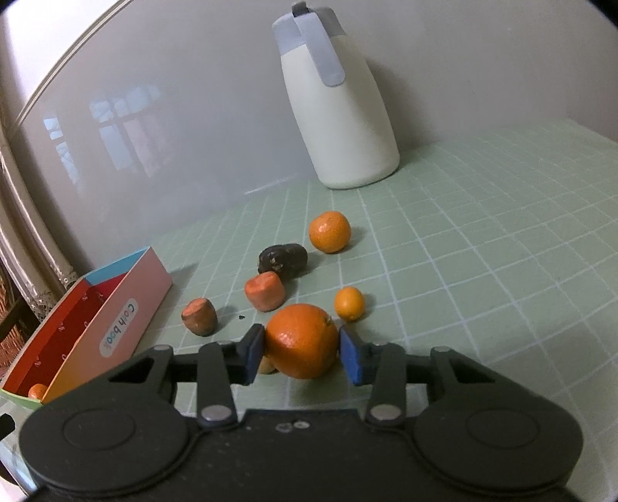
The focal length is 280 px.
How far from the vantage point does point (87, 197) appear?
1.833ft

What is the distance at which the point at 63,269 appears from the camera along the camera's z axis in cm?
61.6

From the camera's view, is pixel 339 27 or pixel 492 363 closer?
pixel 492 363

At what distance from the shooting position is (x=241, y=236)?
38.3cm

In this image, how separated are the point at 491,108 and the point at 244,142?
45.9cm

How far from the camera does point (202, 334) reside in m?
0.225

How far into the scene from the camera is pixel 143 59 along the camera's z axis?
38.6 cm

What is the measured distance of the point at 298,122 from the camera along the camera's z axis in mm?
365

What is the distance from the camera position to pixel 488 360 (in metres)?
0.119

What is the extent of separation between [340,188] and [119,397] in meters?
0.371

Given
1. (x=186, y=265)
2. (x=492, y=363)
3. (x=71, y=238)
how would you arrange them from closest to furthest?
1. (x=492, y=363)
2. (x=186, y=265)
3. (x=71, y=238)

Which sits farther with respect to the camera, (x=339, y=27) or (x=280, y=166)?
(x=280, y=166)

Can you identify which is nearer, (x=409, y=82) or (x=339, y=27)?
(x=339, y=27)

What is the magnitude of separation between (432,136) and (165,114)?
19.24 inches

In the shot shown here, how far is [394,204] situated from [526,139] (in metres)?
0.286

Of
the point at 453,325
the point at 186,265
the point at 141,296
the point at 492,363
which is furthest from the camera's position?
the point at 186,265

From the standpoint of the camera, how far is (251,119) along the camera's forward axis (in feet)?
1.477

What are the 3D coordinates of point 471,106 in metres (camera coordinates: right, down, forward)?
(0.299, -0.276, 0.386)

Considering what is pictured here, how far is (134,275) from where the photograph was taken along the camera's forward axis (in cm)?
27.5

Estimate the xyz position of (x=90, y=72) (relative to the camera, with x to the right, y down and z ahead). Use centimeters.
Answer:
(-46.1, -41.8, 39.1)

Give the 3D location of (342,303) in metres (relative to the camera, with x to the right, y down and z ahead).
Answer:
(0.025, 0.025, 0.179)

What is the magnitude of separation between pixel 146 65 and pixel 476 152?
593 millimetres

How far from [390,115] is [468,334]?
1.336ft
